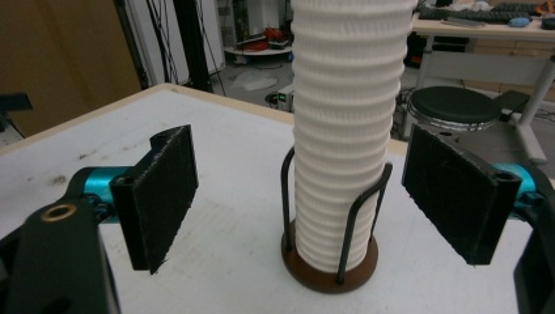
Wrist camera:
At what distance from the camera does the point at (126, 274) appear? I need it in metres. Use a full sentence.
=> The photo places the point at (126, 274) at a depth of 0.311 metres.
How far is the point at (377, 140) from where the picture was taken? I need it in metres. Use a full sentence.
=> The point at (377, 140) lies at roughly 0.206 metres from the camera.
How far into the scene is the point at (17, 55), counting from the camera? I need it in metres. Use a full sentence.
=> The point at (17, 55) lies at roughly 1.475 metres from the camera.
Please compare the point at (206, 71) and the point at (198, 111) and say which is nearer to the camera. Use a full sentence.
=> From the camera's viewpoint, the closer of the point at (206, 71) and the point at (198, 111) is the point at (198, 111).
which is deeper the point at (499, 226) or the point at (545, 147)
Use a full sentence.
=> From the camera's viewpoint, the farther of the point at (499, 226) and the point at (545, 147) is the point at (545, 147).
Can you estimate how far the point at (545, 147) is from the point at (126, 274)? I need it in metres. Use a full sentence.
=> The straight-line distance between the point at (126, 274) and the point at (545, 147) is 2.038 metres.
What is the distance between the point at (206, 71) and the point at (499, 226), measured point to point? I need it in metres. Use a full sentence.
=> Taking depth into account, the point at (206, 71) and the point at (499, 226) are 1.658 metres apart.
